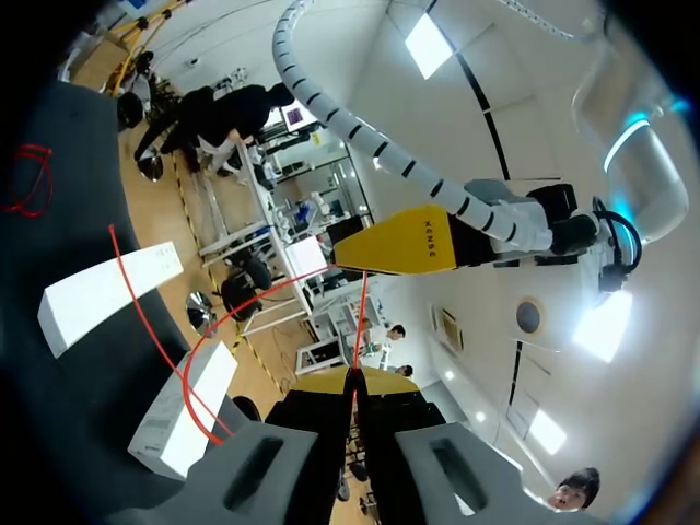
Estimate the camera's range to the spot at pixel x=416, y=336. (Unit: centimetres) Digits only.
540.8

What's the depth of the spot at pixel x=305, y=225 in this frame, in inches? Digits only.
121.9

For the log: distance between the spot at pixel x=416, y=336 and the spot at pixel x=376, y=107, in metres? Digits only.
5.074

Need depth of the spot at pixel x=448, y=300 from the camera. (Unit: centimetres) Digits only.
368.4

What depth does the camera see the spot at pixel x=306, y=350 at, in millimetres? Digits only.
3368

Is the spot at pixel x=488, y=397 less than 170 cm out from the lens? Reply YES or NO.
NO.

